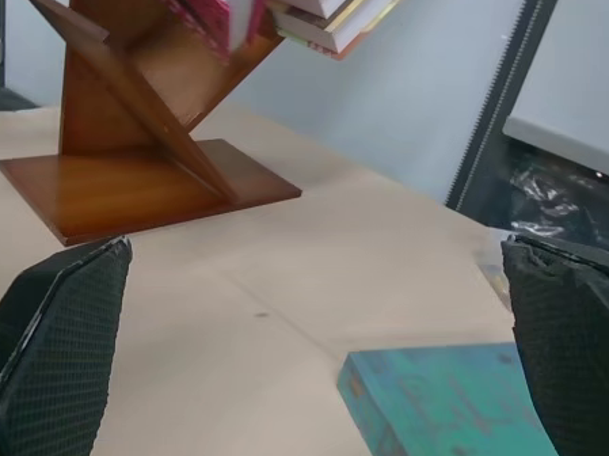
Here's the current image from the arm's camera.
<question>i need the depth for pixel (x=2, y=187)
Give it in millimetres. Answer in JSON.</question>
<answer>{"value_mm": 500}</answer>
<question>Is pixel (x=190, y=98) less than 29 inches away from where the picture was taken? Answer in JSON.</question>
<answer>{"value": true}</answer>
